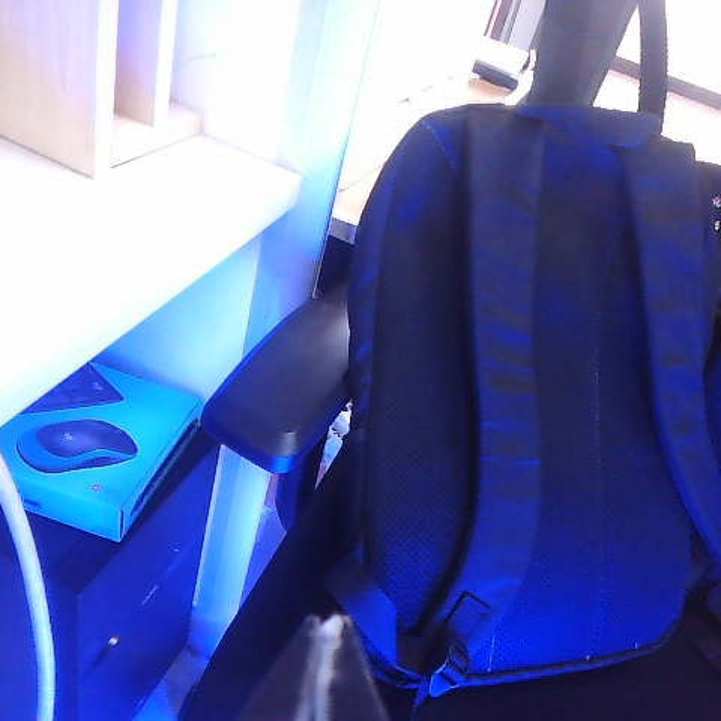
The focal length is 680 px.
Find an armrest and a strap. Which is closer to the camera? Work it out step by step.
Armrest: at (275, 406), depth ≈ 45.7 cm
Strap: at (676, 254), depth ≈ 55.1 cm
Depths: 45.7 < 55.1
Answer: armrest
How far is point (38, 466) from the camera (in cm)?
58.1
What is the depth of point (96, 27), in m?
0.395
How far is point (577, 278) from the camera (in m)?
0.551
